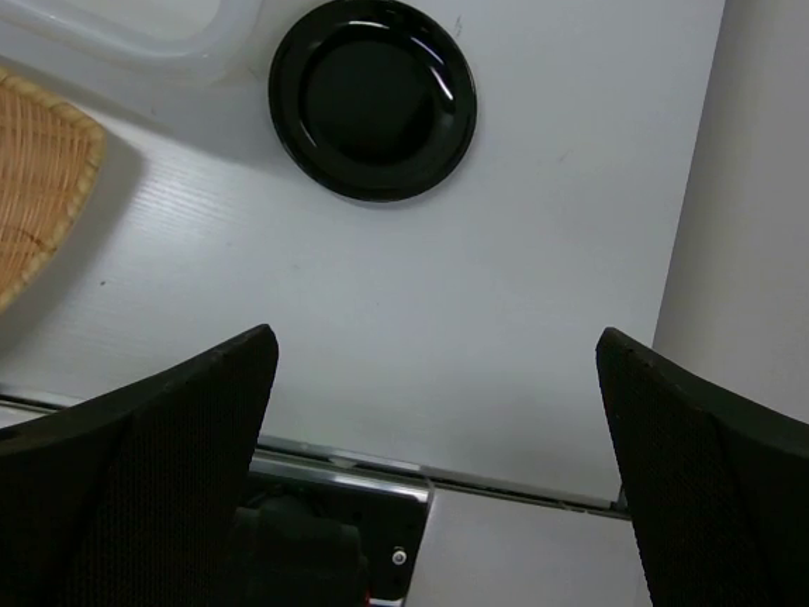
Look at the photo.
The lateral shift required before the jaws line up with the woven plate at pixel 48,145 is 24.0 centimeters to the left.
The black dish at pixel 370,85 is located 29.6 centimeters from the end effector's fingertips.
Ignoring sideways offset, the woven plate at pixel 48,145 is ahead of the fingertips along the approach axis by 18.2 centimeters.
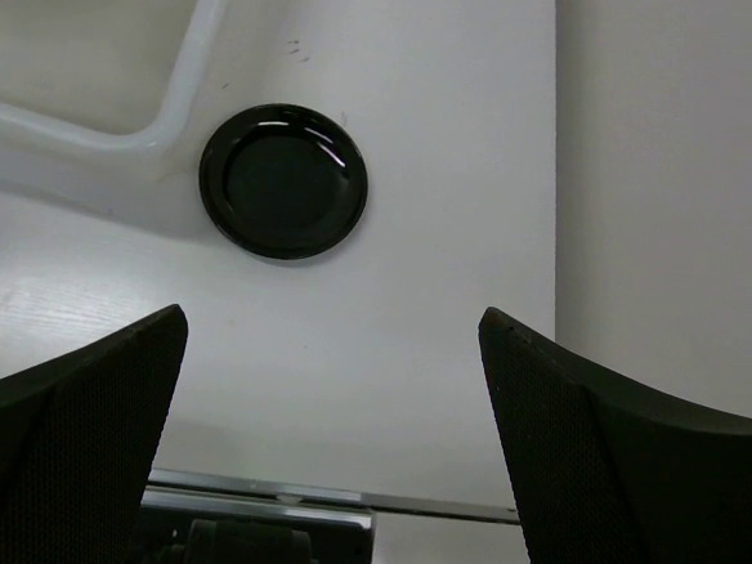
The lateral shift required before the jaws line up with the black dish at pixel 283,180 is 5.6 centimeters to the left.
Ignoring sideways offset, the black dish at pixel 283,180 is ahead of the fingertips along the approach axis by 25.8 centimeters.
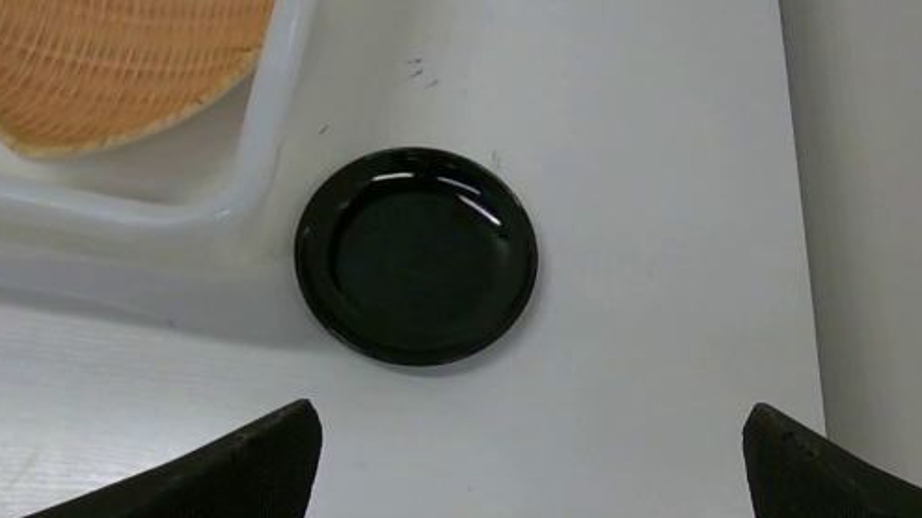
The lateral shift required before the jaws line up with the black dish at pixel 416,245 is 8.6 centimeters to the left.
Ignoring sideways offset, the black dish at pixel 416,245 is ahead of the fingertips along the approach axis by 25.3 centimeters.
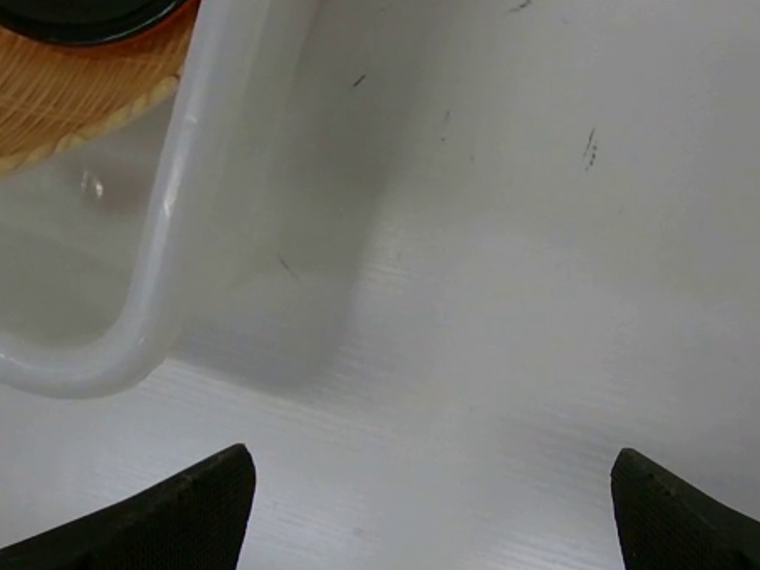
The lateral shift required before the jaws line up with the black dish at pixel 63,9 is 17.1 centimeters to the left.
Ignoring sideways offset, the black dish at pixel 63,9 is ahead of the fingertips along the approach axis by 23.0 centimeters.
